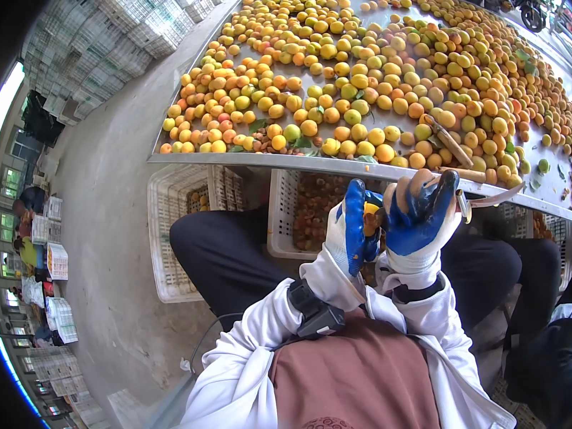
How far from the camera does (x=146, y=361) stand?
38.25 inches

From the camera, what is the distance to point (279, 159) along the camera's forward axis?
0.455 metres

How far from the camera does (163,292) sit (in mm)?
719

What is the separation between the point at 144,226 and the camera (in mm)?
1122

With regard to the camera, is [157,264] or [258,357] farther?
[157,264]

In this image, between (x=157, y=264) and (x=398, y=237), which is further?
(x=157, y=264)

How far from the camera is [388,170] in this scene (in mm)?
371

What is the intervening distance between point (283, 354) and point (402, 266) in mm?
199

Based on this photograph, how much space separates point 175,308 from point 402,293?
1.104 meters

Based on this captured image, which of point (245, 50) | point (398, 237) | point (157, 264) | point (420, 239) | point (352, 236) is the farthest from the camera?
point (157, 264)

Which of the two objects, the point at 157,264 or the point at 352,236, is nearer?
the point at 352,236

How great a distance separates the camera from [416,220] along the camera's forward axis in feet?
0.674

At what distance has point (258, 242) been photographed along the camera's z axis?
59.3 centimetres

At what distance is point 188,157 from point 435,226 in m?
0.544

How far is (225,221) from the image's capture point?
0.500 m

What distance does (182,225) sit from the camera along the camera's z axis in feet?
1.406

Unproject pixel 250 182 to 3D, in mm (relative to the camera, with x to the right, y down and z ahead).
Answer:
(-157, -140, 947)

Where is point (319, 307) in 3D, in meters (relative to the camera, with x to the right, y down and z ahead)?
(0.043, 0.127, 0.279)

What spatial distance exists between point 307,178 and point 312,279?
0.631 meters

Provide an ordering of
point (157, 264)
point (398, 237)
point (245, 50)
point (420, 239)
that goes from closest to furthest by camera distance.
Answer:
1. point (420, 239)
2. point (398, 237)
3. point (245, 50)
4. point (157, 264)

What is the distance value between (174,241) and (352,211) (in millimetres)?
367

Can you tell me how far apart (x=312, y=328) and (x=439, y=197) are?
0.761ft

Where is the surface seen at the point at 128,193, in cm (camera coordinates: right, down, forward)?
(-108.8, -13.9, 120.8)
